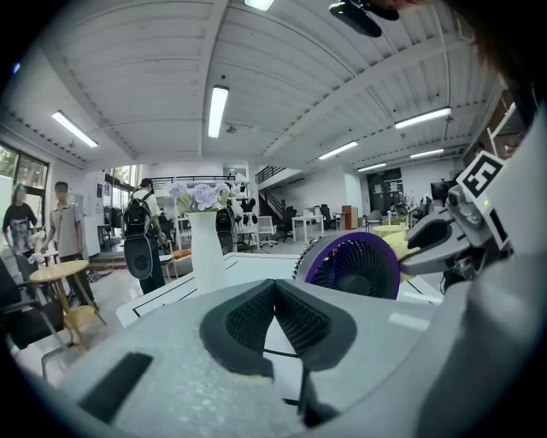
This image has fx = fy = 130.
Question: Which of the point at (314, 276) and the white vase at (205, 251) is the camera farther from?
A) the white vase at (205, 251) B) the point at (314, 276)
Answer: A

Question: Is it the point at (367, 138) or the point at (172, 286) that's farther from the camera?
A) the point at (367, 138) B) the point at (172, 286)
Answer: A

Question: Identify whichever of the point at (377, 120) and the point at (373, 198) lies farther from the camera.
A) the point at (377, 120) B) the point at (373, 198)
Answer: B

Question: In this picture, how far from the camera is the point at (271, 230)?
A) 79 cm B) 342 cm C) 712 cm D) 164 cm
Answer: B

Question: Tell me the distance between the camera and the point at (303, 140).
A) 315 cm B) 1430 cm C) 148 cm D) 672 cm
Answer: A

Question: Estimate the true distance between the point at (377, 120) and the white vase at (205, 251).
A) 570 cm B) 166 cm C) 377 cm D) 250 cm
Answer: C

